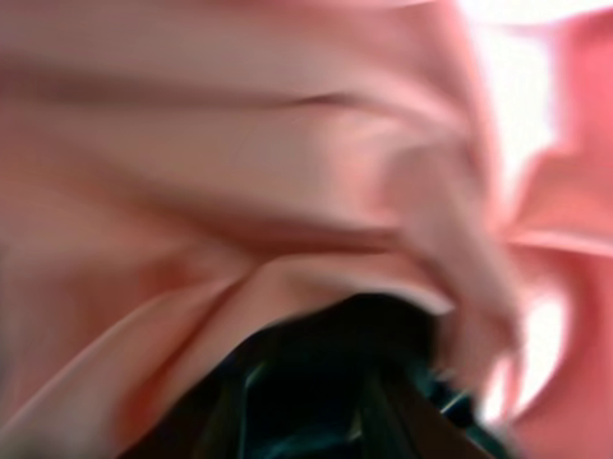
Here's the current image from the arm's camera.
Input: Compute the depth of the surface at <230, 191> in camera coordinates. Report lengths in mm.
Output: 67mm.
Input: In this picture, how far from the camera is the surface at <63, 101>? Report lengths in mm.
Output: 62mm.
Input: I'd like the distance from the camera to the surface at <56, 226>. Report lengths in mm.
Output: 67mm.
Input: Would you say the surface at <217, 380> lies more than 30mm from where the camera is?
Output: Yes.
Input: Please compute the straight-line distance between the surface at <230, 191> and the surface at <217, 380>. Report lengths in mm.
Output: 35mm.
